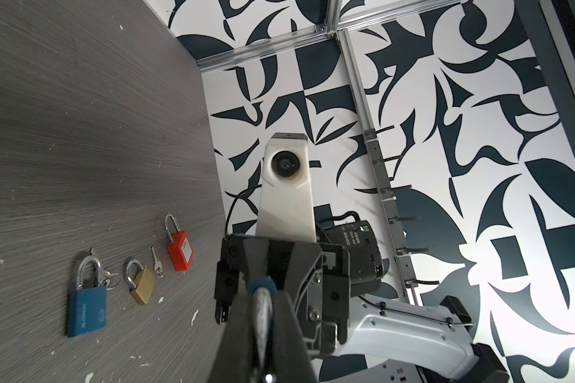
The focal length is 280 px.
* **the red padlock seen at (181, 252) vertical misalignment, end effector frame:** down by 23.8 cm
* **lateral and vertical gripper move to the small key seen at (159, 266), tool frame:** left by 13.9 cm; down by 22.7 cm
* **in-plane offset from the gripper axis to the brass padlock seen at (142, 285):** left by 14.0 cm; down by 20.2 cm
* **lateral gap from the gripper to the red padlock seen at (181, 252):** left by 11.7 cm
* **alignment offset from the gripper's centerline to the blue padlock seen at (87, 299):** left by 15.4 cm; down by 13.8 cm
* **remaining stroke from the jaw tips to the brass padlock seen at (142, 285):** 17.6 cm
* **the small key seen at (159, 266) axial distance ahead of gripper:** 22.6 cm
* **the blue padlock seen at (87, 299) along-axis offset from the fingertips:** 10.9 cm
